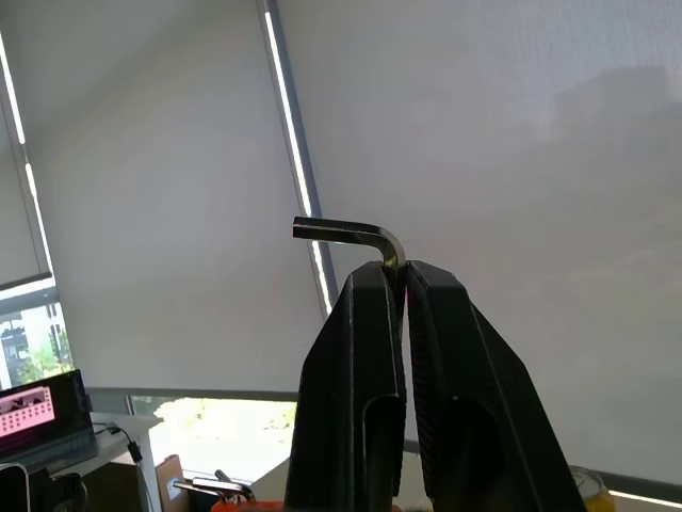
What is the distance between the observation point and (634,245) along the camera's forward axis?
1.688ft

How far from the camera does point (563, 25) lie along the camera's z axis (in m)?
0.515

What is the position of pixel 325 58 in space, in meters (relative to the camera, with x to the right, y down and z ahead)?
(-0.019, -0.338, 0.713)

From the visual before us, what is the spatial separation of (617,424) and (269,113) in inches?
29.54

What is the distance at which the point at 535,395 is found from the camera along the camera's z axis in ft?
0.211

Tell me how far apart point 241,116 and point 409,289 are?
826mm

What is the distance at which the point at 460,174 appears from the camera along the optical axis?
62.5 cm

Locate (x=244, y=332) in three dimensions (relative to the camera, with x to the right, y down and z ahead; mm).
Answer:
(-203, 167, 927)

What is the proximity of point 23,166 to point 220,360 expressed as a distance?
89.9 cm

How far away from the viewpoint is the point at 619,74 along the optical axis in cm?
49.3

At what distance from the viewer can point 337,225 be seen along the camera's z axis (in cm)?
10.4

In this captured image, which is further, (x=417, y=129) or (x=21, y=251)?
(x=21, y=251)

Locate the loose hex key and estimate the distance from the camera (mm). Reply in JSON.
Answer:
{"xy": [342, 232], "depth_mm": 103}

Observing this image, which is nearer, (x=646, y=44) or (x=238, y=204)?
(x=646, y=44)

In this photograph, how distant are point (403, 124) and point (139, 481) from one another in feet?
3.551

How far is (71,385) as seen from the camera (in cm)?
106.9

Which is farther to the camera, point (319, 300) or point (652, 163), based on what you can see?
point (319, 300)

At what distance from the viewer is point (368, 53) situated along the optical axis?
0.667 meters
